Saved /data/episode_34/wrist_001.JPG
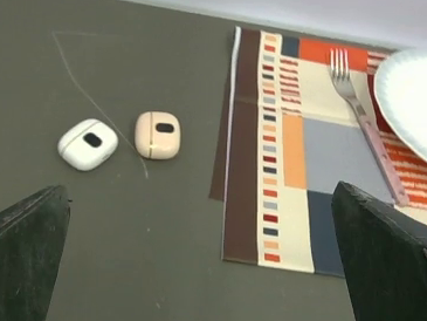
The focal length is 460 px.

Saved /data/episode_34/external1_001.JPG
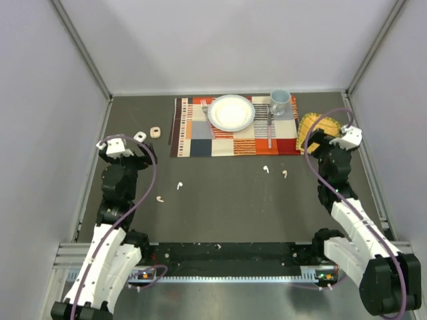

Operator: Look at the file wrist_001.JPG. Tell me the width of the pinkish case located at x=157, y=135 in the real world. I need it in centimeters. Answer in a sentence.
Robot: That'd be about 4.5 cm.
